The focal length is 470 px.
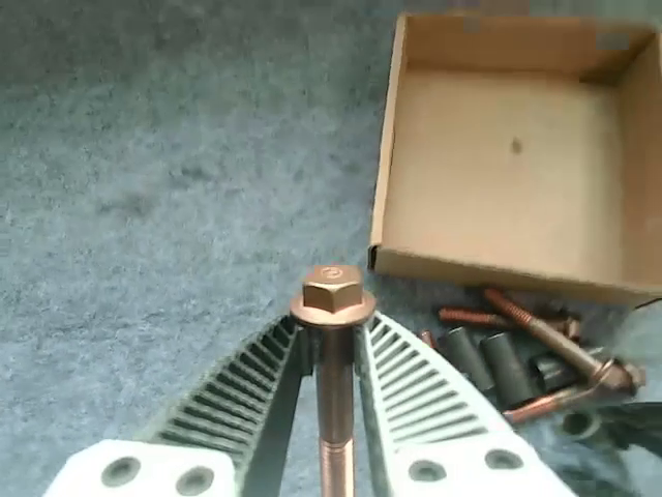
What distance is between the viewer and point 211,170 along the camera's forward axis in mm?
304

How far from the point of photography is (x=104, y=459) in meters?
0.073

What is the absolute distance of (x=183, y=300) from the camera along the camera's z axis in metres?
0.273

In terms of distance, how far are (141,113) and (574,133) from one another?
0.286 metres

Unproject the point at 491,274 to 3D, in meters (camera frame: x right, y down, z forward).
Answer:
(0.083, 0.013, 0.241)

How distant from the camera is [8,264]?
11.43 inches

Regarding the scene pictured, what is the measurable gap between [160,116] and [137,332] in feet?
0.491

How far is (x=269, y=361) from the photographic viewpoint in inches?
4.15

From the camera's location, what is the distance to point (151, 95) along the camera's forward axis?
1.083 feet

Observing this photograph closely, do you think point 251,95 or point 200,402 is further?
point 251,95

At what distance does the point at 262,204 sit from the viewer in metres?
0.292

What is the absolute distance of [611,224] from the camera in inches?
10.68

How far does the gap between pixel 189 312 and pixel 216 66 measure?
0.179m

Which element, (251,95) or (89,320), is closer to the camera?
(89,320)

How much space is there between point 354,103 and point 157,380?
211mm

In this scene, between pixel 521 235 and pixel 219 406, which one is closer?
pixel 219 406

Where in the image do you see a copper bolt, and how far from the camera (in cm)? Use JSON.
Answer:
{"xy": [335, 399], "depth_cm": 12.2}

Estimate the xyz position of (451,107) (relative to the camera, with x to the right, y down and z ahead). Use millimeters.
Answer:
(78, -92, 305)
